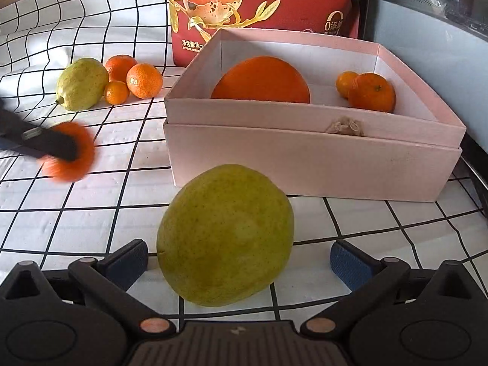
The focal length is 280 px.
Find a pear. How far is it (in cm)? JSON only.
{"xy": [226, 235], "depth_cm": 10.0}
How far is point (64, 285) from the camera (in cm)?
7.3
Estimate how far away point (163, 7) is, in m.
0.370
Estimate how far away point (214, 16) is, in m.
0.302
